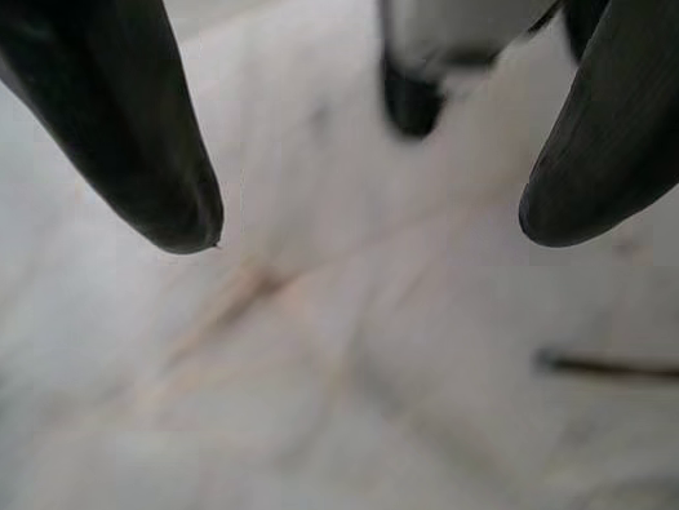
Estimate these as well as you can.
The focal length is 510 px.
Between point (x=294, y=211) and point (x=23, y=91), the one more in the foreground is point (x=23, y=91).
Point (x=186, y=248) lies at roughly 9.5 cm from the camera.
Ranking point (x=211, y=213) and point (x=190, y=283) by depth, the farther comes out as point (x=190, y=283).
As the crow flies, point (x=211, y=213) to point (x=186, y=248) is 0.8 cm.
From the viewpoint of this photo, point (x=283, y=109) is 59.9 cm away.
